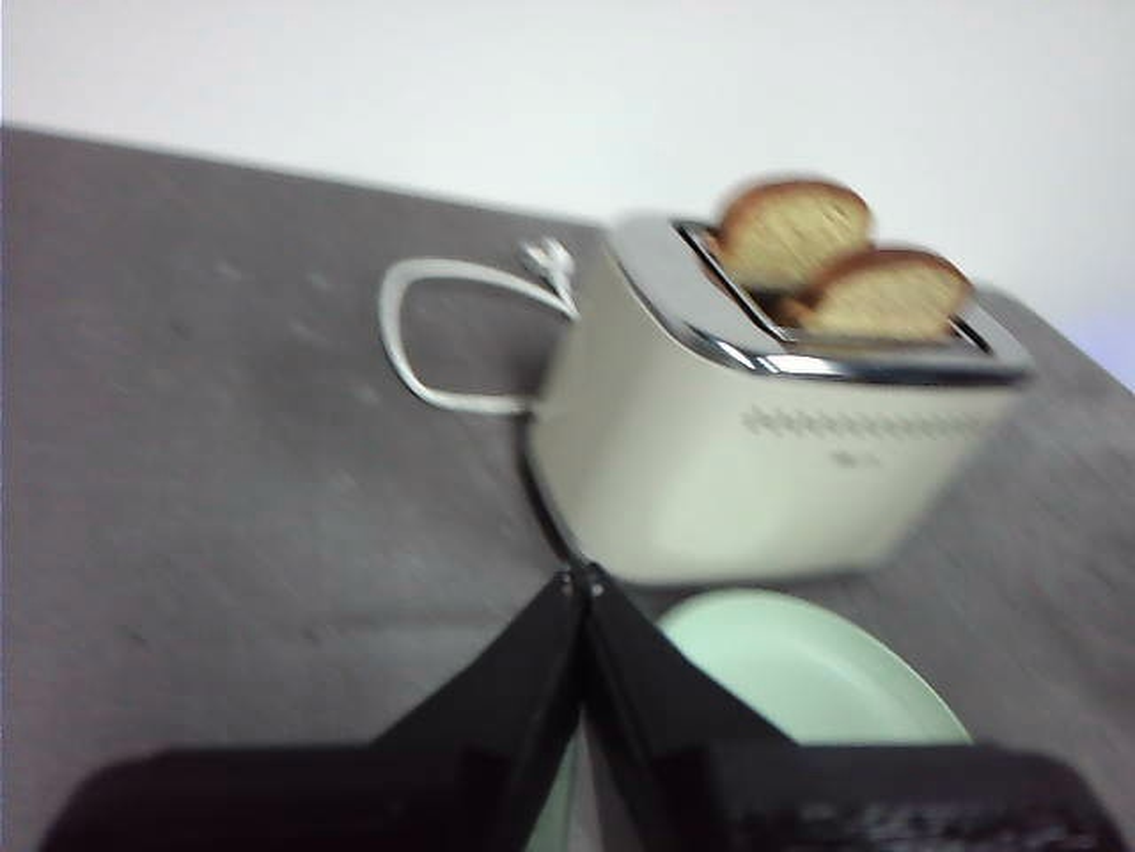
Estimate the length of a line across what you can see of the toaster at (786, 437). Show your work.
Physical span ≈ 24.7 cm
Edges: (549, 370), (945, 482)
Apparent span = √((945 − 549)² + (482 − 370)²) = 412 px
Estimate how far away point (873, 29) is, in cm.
86.1
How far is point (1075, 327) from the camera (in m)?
1.327
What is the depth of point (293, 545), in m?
0.431
